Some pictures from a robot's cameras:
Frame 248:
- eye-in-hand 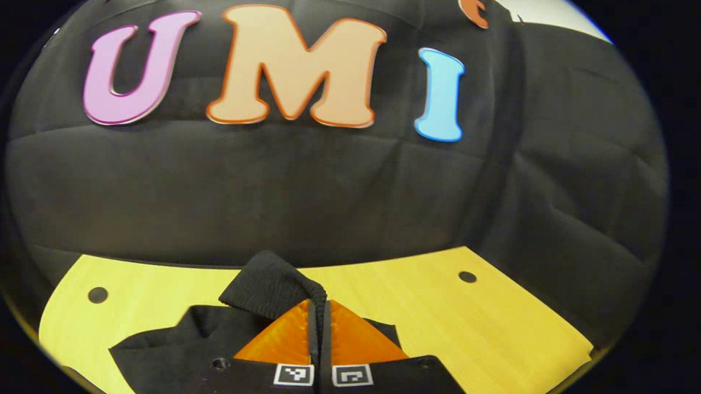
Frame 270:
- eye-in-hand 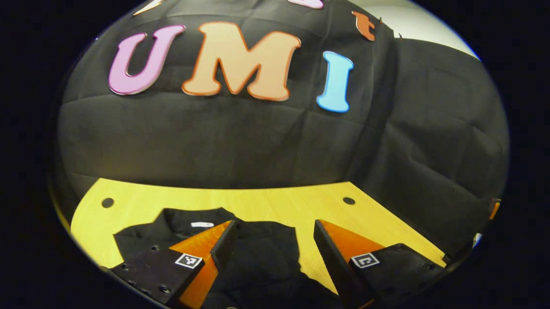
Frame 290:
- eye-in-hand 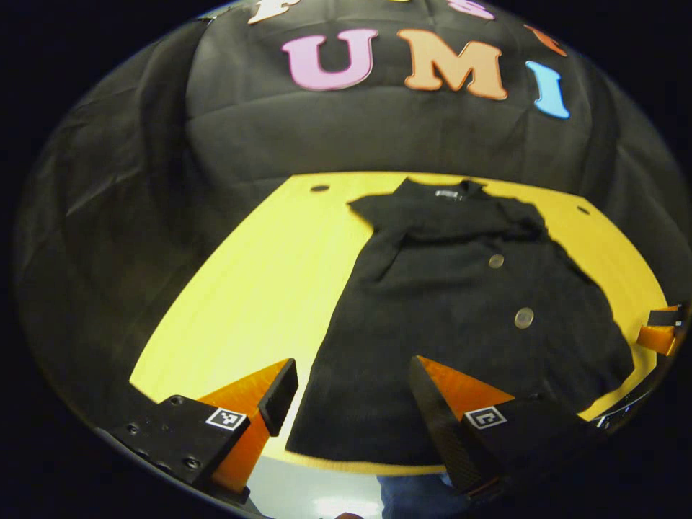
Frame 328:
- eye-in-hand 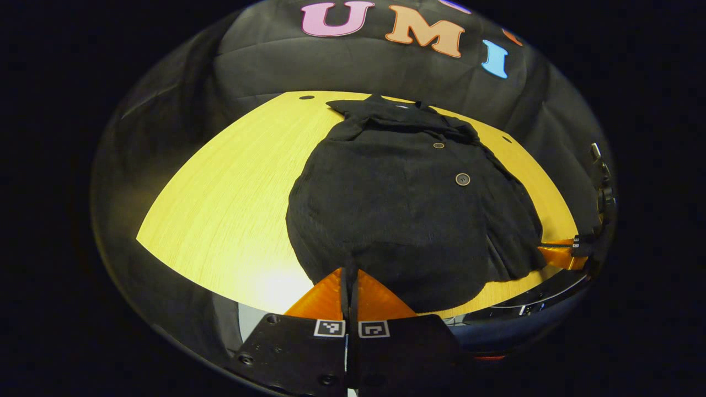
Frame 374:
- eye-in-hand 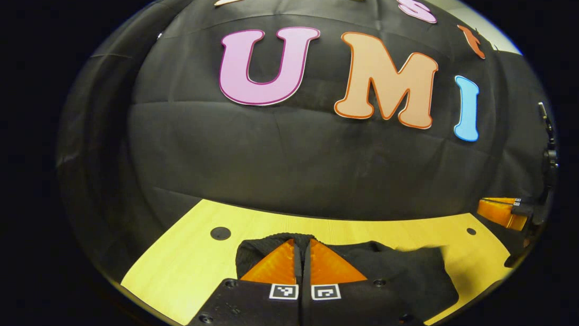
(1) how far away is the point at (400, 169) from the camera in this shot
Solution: Approximately 42.6 centimeters.
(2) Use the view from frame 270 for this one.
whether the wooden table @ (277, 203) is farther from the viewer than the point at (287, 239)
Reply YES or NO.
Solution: YES
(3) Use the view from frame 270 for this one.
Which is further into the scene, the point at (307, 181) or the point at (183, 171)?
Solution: the point at (307, 181)
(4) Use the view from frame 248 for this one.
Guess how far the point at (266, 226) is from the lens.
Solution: That's 43.9 centimeters.
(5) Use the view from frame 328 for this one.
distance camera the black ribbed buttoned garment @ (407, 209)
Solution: Roughly 17.6 centimeters from the viewpoint.
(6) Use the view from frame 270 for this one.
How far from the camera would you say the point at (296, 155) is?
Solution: It's about 58.5 centimeters away.
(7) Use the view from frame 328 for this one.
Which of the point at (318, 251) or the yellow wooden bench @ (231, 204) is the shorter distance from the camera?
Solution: The point at (318, 251) is the nearer one.
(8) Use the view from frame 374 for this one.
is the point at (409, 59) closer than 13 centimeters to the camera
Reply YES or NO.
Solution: NO
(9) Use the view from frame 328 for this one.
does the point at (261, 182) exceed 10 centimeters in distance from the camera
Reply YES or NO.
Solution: YES
